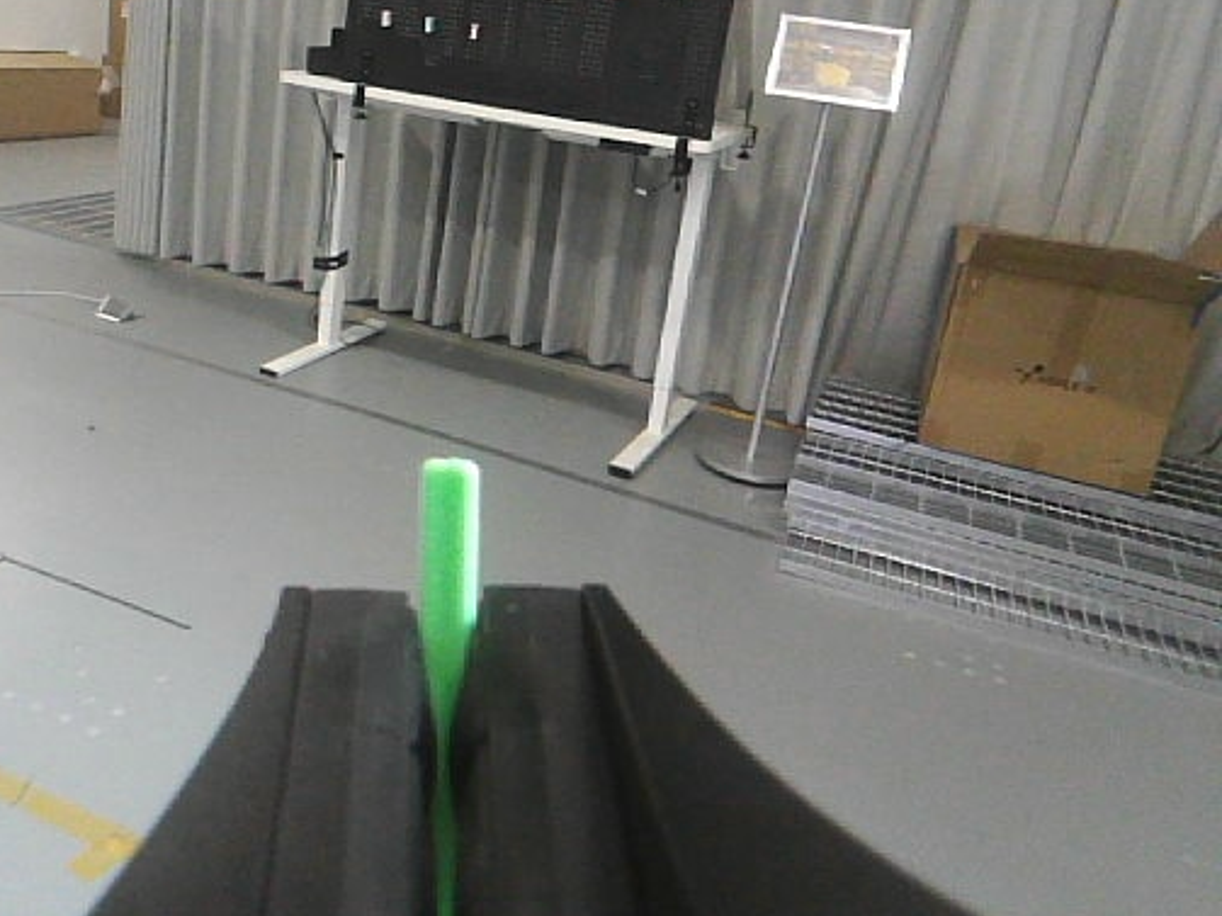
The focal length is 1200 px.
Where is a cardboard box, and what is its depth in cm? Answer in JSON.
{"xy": [1065, 360], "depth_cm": 264.9}
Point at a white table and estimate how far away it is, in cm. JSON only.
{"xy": [506, 115], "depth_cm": 291.3}
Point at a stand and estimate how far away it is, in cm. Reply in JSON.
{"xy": [834, 64], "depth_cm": 275.2}
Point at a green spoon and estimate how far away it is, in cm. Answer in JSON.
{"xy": [445, 545], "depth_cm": 10.2}
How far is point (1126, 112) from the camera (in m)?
3.025
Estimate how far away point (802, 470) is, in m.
2.773
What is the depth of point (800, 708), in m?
2.061
